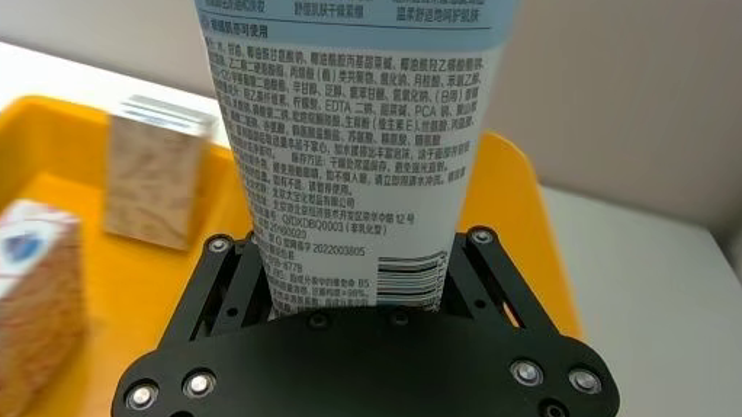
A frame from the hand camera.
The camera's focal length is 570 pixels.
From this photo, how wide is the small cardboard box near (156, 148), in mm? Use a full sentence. Width-wise, the small cardboard box near (156, 148) comes in at 63 mm.
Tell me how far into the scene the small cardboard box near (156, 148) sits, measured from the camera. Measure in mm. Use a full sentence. From where the picture was taken, the small cardboard box near (156, 148) is about 377 mm away.
